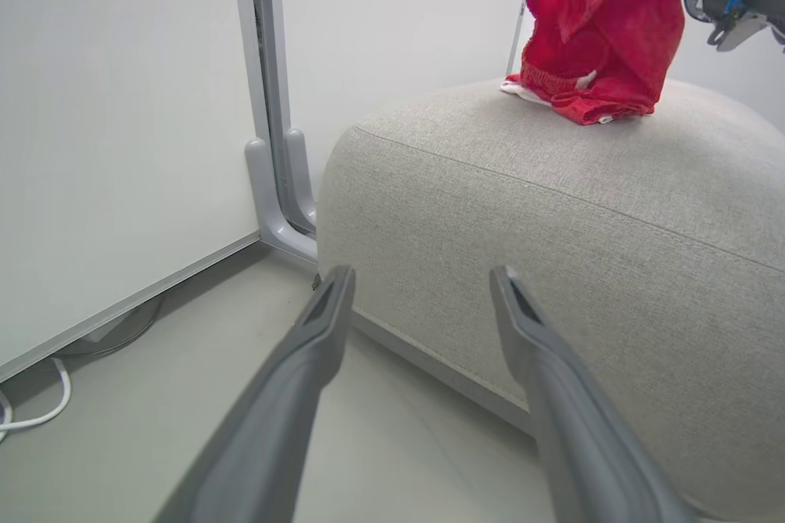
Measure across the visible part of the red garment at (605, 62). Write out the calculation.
Actual span ≈ 13.9 cm
Endpoints: (522, 62), (669, 62)
Span in the image = 669 - 522 = 147 px
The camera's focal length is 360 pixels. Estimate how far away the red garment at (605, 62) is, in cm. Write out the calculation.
Depth = focal length × actual span / span in the image = 360 × 13.9 / 147 = 34.0 cm
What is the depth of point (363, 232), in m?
0.386
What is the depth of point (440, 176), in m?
0.325
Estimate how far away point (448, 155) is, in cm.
32.9
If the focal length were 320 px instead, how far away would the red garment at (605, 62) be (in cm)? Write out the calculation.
Depth = focal length × actual span / span in the image = 320 × 13.9 / 147 = 30.3 cm
